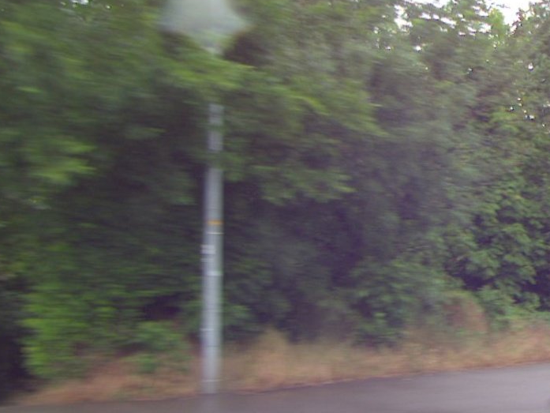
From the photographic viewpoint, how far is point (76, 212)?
33.9 feet

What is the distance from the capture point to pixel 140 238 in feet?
34.4

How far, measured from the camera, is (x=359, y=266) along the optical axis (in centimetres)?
1242

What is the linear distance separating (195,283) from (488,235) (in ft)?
44.8

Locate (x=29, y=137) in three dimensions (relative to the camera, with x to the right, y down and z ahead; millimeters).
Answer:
(-2461, -654, 8853)

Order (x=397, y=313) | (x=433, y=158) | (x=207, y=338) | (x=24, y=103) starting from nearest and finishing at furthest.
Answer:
(x=24, y=103)
(x=207, y=338)
(x=397, y=313)
(x=433, y=158)

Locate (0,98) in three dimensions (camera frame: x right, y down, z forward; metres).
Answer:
(-2.88, -1.08, 9.38)

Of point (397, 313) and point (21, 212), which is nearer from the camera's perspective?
point (21, 212)

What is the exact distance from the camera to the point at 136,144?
10090 millimetres

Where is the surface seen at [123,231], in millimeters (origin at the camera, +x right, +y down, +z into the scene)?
(-1838, 329, 10380)

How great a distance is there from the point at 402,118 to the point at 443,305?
138 inches

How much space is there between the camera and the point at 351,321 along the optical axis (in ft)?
40.2

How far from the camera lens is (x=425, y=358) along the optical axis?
11647 mm

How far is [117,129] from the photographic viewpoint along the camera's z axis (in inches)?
364

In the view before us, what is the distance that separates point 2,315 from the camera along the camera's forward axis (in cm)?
1480

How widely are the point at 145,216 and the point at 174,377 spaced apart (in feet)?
6.46

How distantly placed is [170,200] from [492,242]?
12.6 meters

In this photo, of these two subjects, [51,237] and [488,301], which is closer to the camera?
[51,237]

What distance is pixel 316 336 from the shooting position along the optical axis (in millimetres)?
12149

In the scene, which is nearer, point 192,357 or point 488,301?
point 192,357

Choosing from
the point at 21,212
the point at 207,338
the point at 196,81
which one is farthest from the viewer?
the point at 21,212

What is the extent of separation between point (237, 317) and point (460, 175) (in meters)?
4.00

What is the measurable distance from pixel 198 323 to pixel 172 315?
0.56 m
